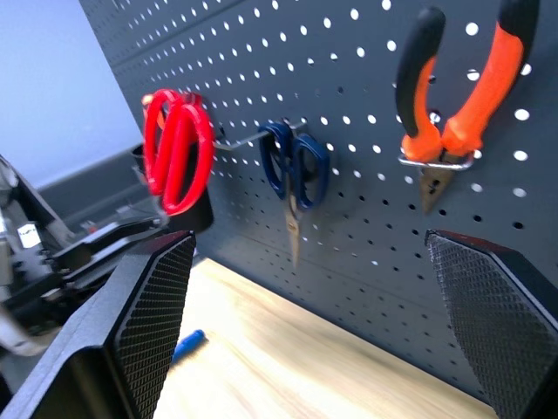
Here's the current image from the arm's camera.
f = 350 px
Which is the more distant of the spot at (337,250) and the spot at (237,175)?
I think the spot at (237,175).
Quick one: depth of the spot at (330,224)?
I'd say 35.0 cm.
The spot at (267,350): less than 100 cm from camera?
Yes.
Looking at this photo, what's the depth of the spot at (319,252)?
About 39.5 cm from the camera.
What distance is the spot at (312,237) from the camera at?
Roughly 38.9 cm from the viewpoint.
